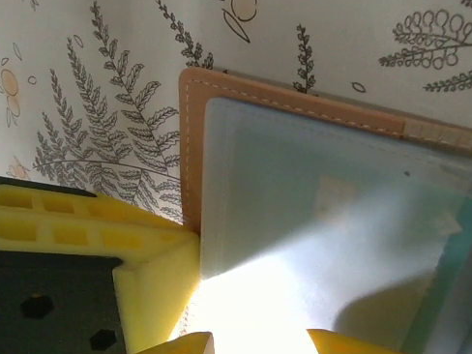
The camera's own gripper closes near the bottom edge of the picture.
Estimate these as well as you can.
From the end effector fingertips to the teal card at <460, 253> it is 5 cm.
